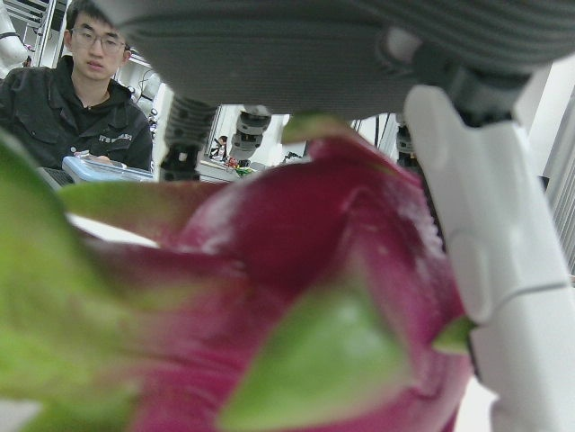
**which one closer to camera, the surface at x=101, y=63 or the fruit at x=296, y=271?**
fruit at x=296, y=271

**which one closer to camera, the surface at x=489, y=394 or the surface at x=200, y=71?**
surface at x=200, y=71

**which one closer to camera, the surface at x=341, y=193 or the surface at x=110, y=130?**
surface at x=341, y=193

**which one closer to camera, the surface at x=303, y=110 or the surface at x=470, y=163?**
surface at x=470, y=163

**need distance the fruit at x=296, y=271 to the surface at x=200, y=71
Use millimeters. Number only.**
50

